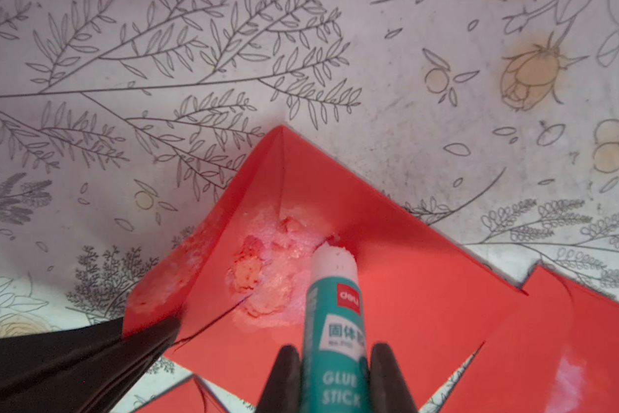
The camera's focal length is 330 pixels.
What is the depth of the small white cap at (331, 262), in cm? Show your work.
Physical size ≈ 1.4 cm
Edge pixels: (312, 262), (355, 264)
Size in pixels = √((355 - 312)² + (264 - 262)²) = 43 px
Distance = focal length × physical size / size in pixels = 330 × 1.4 / 43 = 10.7 cm
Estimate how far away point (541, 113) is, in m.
0.104
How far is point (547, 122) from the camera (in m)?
0.104
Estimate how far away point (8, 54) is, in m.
0.108
